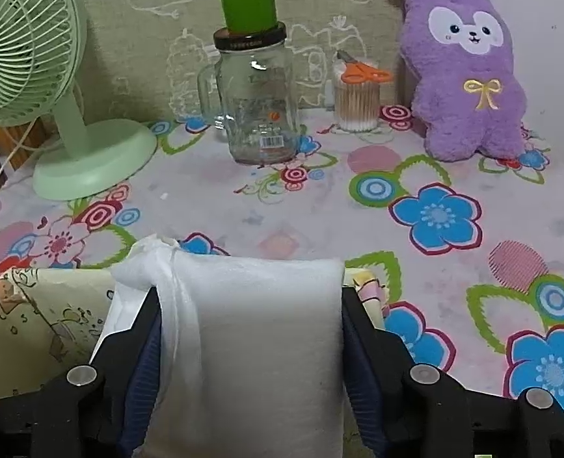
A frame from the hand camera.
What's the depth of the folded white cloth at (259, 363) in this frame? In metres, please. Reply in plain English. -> The depth of the folded white cloth at (259, 363) is 0.103 metres.
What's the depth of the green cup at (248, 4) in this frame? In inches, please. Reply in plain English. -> The depth of the green cup at (248, 4) is 12.7 inches.
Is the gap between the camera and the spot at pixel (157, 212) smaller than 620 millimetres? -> Yes
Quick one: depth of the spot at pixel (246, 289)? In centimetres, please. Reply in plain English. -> Looking through the camera, the spot at pixel (246, 289) is about 10.8 centimetres away.
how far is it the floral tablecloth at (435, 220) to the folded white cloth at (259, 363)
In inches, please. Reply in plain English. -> The Euclidean distance from the floral tablecloth at (435, 220) to the folded white cloth at (259, 363) measures 10.5 inches.
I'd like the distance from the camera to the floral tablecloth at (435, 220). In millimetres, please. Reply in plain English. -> Seen from the camera, the floral tablecloth at (435, 220) lies at a depth of 328 millimetres.
